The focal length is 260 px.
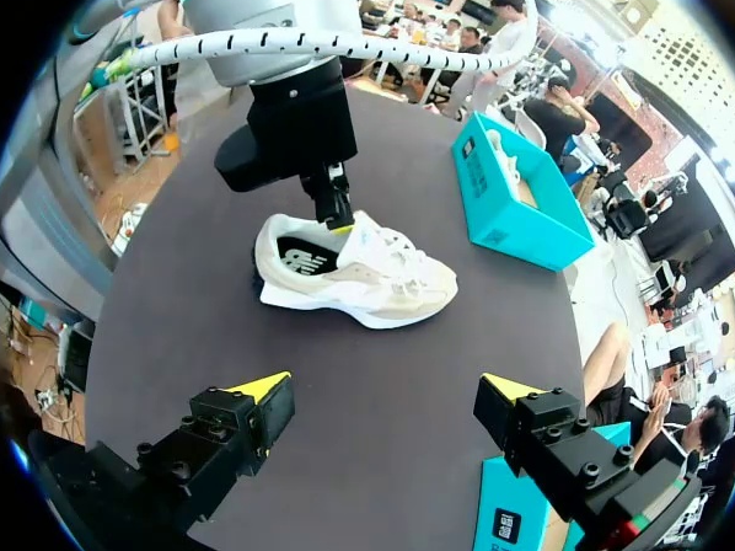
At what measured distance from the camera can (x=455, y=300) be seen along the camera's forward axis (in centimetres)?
42.0

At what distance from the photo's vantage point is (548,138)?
1.300 metres

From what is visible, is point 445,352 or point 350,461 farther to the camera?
point 445,352

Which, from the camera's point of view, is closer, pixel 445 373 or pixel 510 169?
pixel 445 373

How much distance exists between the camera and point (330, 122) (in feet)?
0.482

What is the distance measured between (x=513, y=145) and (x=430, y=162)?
0.295 meters

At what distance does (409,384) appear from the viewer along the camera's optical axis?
337mm

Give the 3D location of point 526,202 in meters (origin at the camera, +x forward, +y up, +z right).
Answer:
(0.638, 0.222, 0.464)

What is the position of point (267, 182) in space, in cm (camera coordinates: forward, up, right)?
(18.1, 7.2, -7.8)

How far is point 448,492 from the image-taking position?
265mm

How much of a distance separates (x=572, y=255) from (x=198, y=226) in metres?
0.776

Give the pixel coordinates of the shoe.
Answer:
(508, 169)

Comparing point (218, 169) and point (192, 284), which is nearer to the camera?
point (218, 169)

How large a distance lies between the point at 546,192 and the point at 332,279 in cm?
70.2

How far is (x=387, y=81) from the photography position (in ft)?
6.744

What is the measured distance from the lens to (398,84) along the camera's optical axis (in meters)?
2.076

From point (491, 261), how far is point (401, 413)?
34.8cm

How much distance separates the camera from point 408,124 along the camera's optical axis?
2.197ft
